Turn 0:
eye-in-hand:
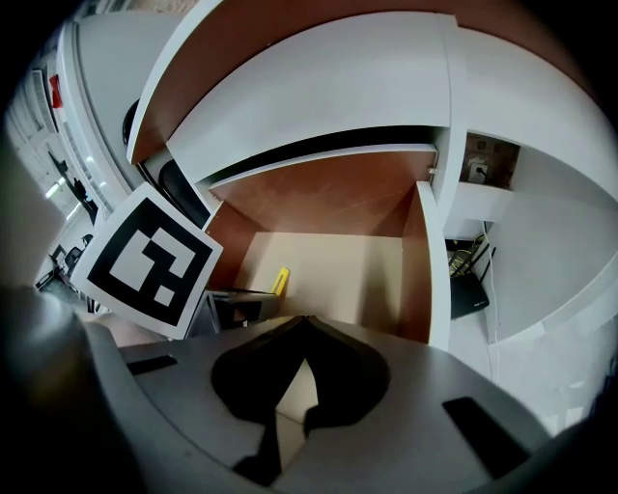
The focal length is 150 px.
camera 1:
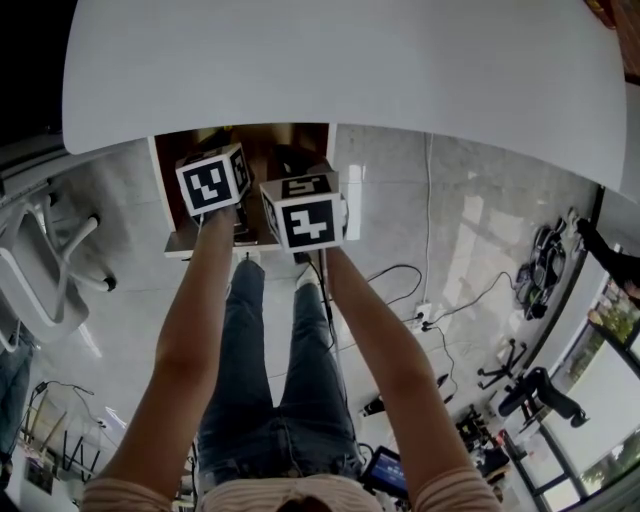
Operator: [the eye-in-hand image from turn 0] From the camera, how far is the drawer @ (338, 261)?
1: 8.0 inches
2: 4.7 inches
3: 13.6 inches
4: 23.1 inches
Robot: 1: 8.0 inches
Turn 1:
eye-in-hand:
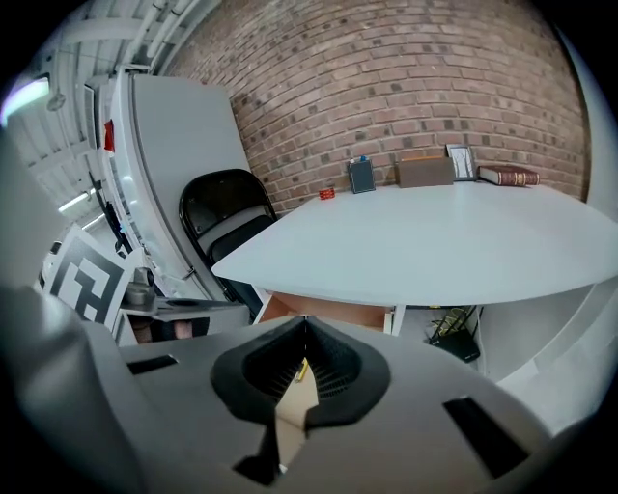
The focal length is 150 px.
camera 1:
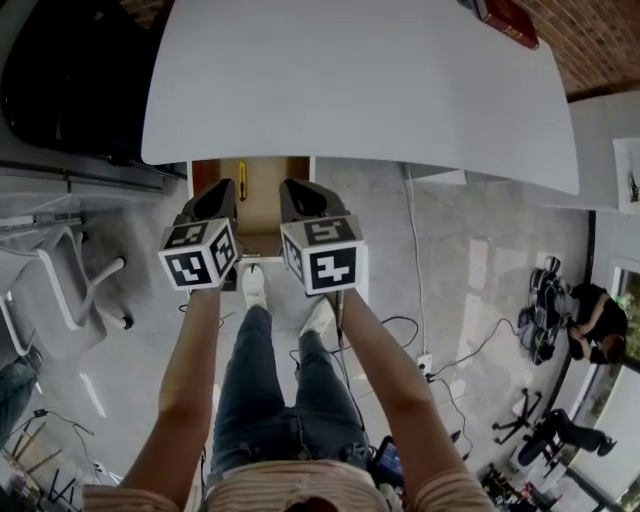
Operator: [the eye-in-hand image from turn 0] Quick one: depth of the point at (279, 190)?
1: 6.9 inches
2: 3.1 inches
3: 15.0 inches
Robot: 1: 6.9 inches
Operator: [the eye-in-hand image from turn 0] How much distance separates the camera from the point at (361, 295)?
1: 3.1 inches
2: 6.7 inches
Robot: 2: 6.7 inches
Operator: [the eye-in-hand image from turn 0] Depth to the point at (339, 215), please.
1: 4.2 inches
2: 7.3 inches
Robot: 2: 7.3 inches
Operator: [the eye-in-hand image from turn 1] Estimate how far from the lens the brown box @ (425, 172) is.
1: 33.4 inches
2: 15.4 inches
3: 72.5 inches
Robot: 2: 15.4 inches
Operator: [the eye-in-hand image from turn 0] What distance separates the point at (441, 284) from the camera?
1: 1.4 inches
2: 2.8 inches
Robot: 2: 2.8 inches
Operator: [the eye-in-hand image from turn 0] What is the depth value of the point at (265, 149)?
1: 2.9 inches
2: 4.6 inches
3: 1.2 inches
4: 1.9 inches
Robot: 2: 4.6 inches
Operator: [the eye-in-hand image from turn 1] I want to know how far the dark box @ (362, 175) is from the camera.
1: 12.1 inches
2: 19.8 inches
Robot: 2: 19.8 inches
